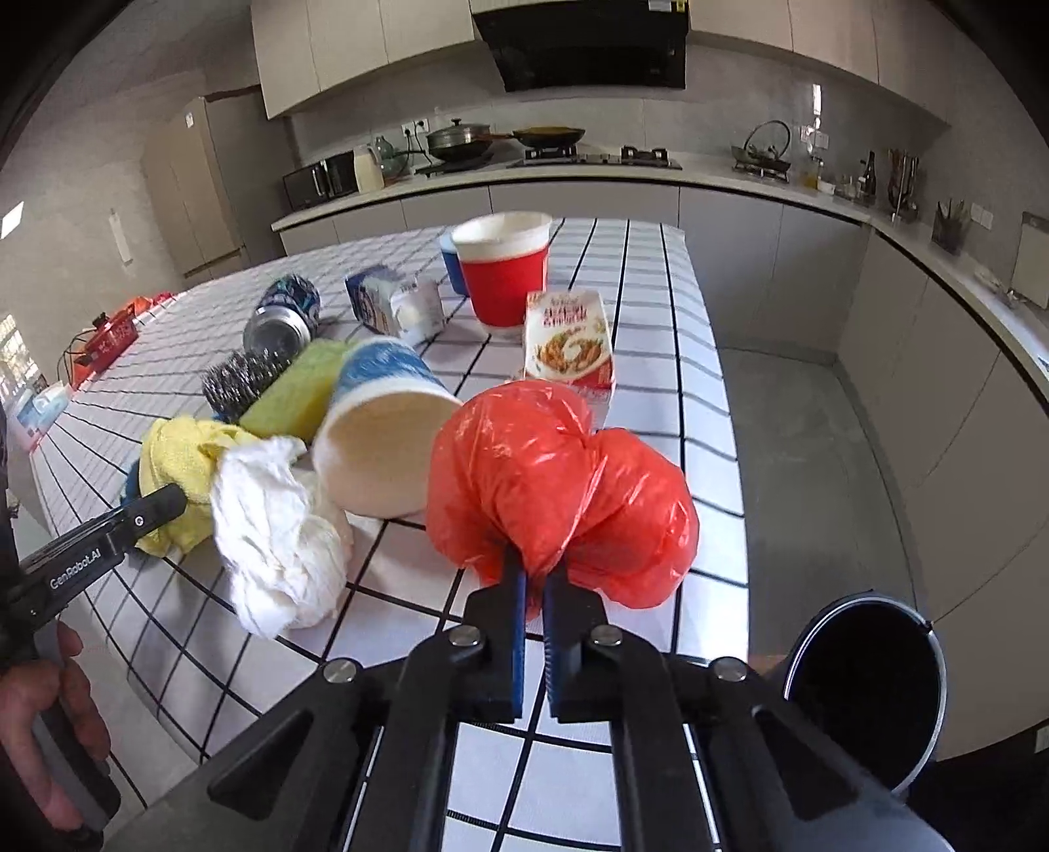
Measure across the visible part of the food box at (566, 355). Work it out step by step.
Actual span ≈ 4.9 cm
Edge pixels: (524, 357), (611, 353)
Span in the image = √((611 - 524)² + (357 - 353)²) = 87 px
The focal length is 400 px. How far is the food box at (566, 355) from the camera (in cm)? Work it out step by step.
Distance = focal length · actual span / span in the image = 400 · 4.9 / 87 = 22.5 cm
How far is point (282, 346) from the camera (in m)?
0.276
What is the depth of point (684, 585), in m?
0.151
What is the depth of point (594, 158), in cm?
136.5
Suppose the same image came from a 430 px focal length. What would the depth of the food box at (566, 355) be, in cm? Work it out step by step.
Distance = focal length · actual span / span in the image = 430 · 4.9 / 87 = 24.2 cm
